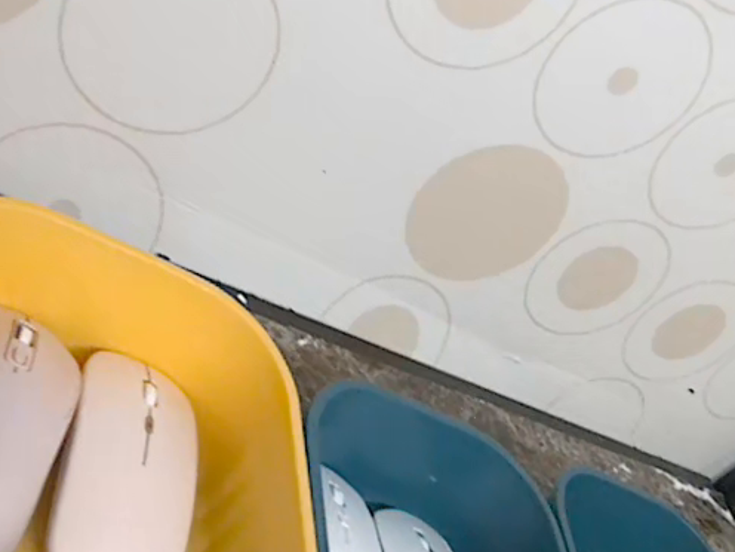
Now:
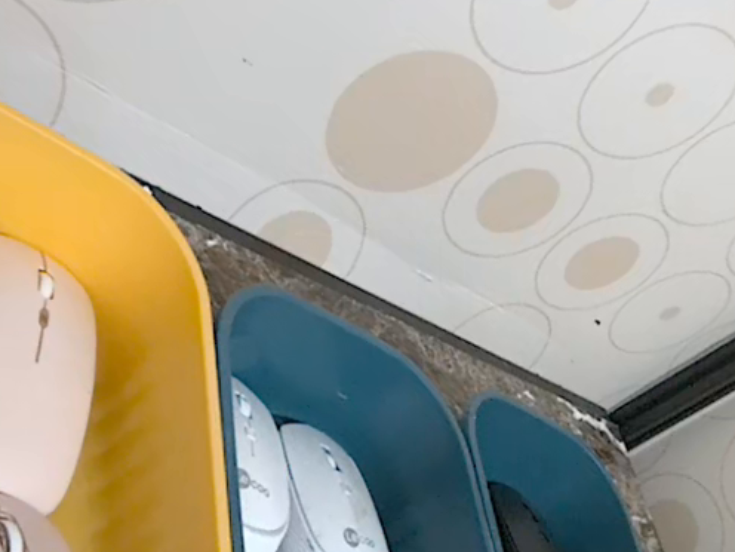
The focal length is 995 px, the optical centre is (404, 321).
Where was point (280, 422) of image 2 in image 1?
[374, 508]
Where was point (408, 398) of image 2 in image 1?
[496, 479]
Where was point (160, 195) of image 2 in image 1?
[252, 302]
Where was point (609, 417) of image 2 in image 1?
[714, 486]
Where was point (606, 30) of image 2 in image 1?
[668, 109]
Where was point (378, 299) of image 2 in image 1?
[469, 383]
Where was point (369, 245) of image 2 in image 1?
[456, 332]
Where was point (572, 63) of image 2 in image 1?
[637, 143]
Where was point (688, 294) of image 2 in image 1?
out of view
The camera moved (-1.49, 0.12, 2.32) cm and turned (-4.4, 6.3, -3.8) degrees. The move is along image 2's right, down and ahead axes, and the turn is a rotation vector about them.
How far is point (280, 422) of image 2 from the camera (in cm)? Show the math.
Match in image 1: (374, 508)
Lens distortion: small, but non-square pixels can throw off triangulation
Depth ≈ 49.2 cm
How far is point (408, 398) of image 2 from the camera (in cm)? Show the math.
Match in image 1: (496, 479)
Lens distortion: small, but non-square pixels can throw off triangulation
Depth ≈ 50.7 cm
